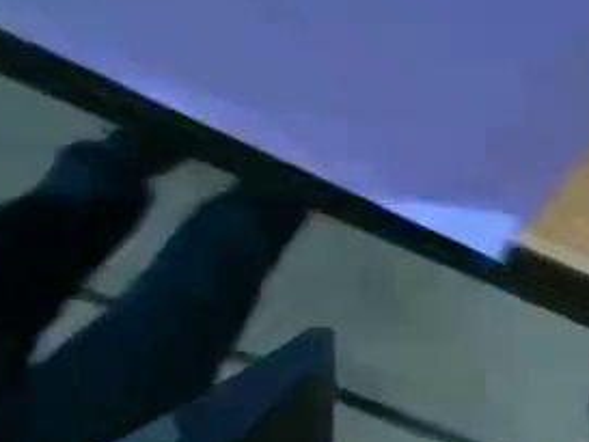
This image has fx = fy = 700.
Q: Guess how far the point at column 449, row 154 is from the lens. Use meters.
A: I'd estimate 0.188 m.
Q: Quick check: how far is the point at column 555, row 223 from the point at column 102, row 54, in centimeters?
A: About 13.4 cm apart.
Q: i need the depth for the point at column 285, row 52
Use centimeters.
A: Approximately 18.6 cm.
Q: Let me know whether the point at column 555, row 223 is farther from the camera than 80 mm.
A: Yep
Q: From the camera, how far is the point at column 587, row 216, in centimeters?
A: Somewhere near 18.6 cm.
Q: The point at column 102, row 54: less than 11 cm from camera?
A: Nope
